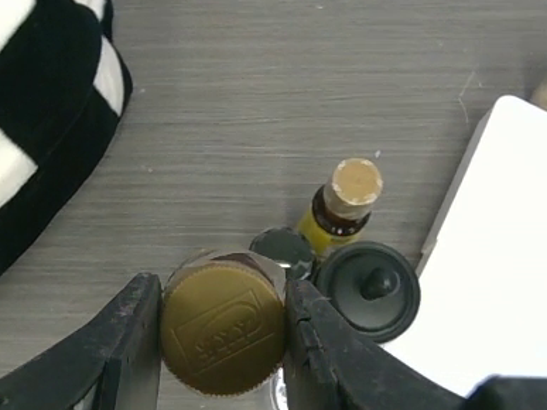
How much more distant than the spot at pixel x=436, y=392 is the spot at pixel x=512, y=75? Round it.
How much farther the spot at pixel x=512, y=75 is than the spot at pixel x=436, y=392 from the camera: 0.47 m.
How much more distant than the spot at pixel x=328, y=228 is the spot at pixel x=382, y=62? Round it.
How much farther the spot at pixel x=382, y=62 is than the spot at pixel x=328, y=228 from the camera: 0.16 m.
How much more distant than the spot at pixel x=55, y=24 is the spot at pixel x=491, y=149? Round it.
How much farther the spot at pixel x=491, y=149 is than the spot at pixel x=55, y=24 from the camera: 0.16 m.
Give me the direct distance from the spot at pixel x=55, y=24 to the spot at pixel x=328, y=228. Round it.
From the spot at pixel x=55, y=24 to the spot at pixel x=328, y=228 it is 0.20 m.
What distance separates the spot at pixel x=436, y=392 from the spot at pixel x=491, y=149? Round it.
Going straight from the spot at pixel x=436, y=392 to the spot at pixel x=491, y=149 covers 0.47 m.
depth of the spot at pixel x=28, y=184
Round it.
The range from the camera to the spot at pixel x=28, y=184 is 0.36 m.
